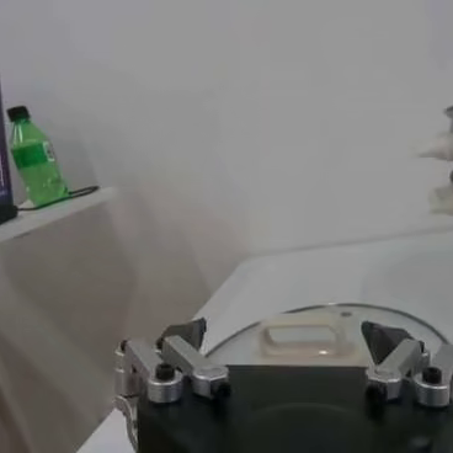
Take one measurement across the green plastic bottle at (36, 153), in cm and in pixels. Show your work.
Actual span ~ 6.1 cm
Edges: (15, 162), (50, 148)
Span in the image = sqrt((50 - 15)**2 + (162 - 148)**2) = 38 px
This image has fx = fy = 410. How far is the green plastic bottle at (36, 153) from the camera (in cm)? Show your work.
Distance from the camera = focal length * actual span / span in the image = 410 * 6.1 / 38 = 65.8 cm
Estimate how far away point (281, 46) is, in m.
0.705
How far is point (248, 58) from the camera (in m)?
0.730
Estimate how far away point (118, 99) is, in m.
0.838
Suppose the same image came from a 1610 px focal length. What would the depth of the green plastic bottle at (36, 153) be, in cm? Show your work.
Distance from the camera = focal length * actual span / span in the image = 1610 * 6.1 / 38 = 258.4 cm
